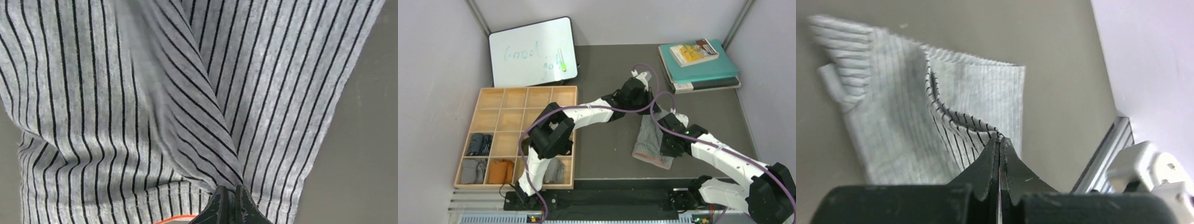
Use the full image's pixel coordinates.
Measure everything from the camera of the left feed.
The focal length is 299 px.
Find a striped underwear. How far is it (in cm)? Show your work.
Pixel: (112, 103)
Edges: (4, 105), (336, 105)
Size in pixels = 336 − 4 = 332 px
Actual size ≈ 17.5 cm
Distance = focal length × actual size ÷ size in pixels = 299 × 17.5 ÷ 332 = 15.8 cm
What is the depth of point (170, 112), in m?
0.149
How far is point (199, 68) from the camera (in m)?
0.143
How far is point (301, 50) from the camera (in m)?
0.152
